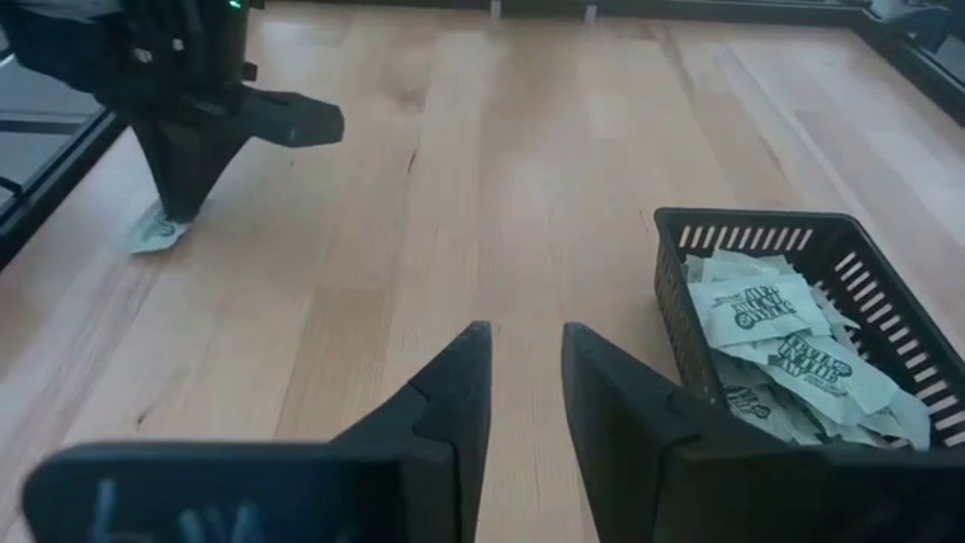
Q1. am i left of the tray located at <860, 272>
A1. yes

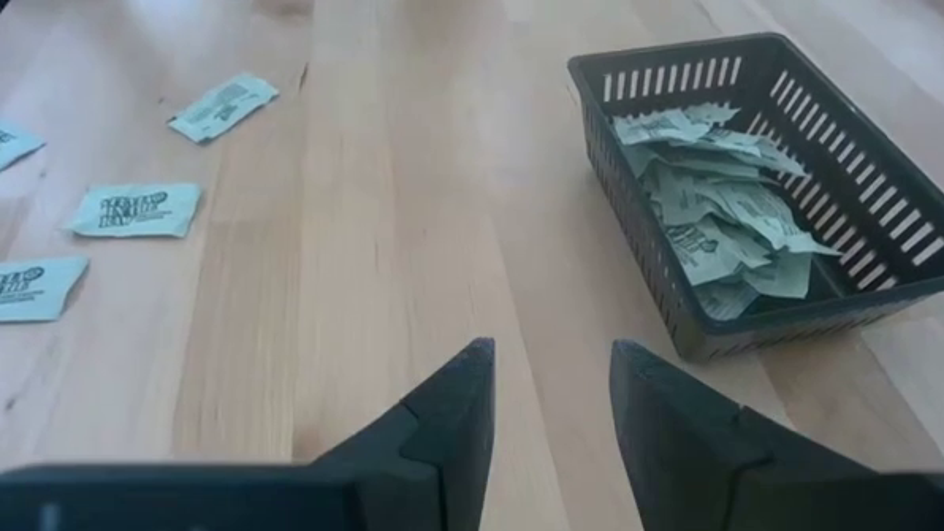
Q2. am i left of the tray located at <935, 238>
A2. yes

